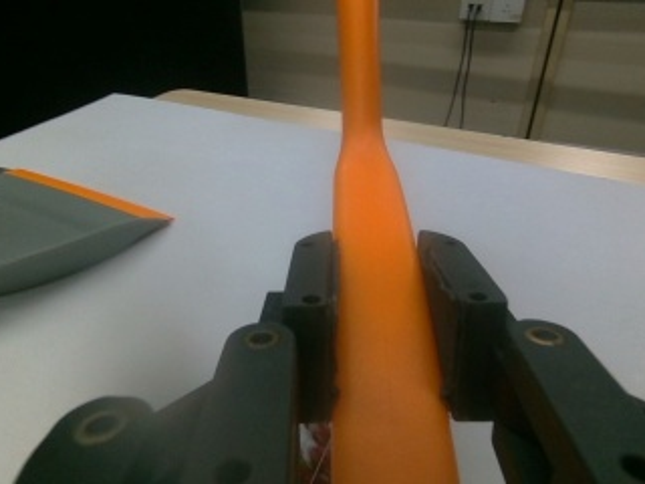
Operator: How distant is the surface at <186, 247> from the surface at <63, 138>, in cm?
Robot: 25.6 centimeters
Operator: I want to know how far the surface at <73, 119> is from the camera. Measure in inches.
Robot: 19.0 inches
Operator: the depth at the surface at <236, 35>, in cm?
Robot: 122.2 centimeters
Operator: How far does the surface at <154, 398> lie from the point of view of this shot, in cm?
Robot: 19.5 centimeters
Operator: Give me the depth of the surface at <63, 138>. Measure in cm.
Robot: 44.2 centimeters
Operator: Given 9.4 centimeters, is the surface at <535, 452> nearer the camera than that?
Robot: yep
